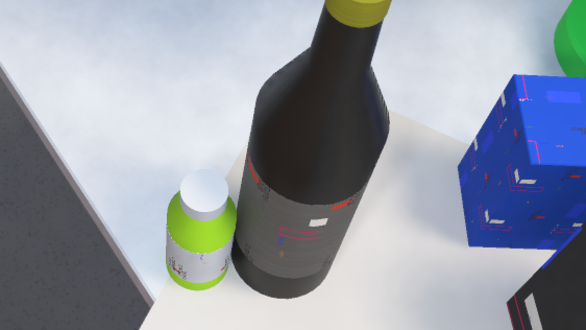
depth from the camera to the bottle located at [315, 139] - 45.9 cm
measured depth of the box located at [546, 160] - 56.5 cm
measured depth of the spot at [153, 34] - 73.3 cm
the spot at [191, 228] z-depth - 55.2 cm
